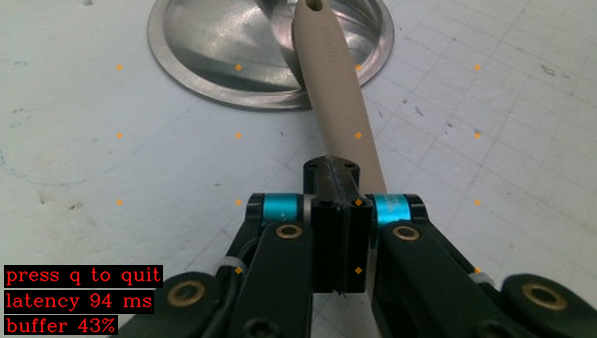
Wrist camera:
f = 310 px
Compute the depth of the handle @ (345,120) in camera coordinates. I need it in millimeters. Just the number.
105
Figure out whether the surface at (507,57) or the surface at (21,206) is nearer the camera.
surface at (21,206)
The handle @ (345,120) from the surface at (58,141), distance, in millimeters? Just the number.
129
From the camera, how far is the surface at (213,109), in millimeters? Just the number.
152
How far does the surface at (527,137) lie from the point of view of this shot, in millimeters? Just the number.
152
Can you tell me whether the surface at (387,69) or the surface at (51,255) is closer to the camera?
surface at (51,255)
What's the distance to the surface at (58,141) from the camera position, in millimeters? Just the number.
137
